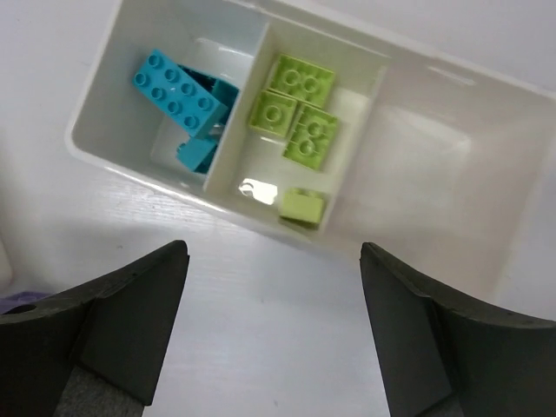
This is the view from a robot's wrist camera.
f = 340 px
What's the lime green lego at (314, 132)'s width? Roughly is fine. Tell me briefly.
Something like 32 mm.

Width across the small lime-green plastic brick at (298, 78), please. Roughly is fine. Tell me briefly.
It measures about 30 mm.

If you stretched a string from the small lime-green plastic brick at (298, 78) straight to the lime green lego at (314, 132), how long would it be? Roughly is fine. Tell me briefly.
About 45 mm, straight-line.

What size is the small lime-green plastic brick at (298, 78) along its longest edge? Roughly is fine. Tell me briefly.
Maybe 47 mm.

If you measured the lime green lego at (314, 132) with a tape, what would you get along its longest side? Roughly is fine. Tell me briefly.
46 mm end to end.

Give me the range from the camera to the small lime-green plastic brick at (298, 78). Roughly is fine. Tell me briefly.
Looks like 274 mm.

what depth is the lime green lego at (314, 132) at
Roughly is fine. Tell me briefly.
About 277 mm from the camera.

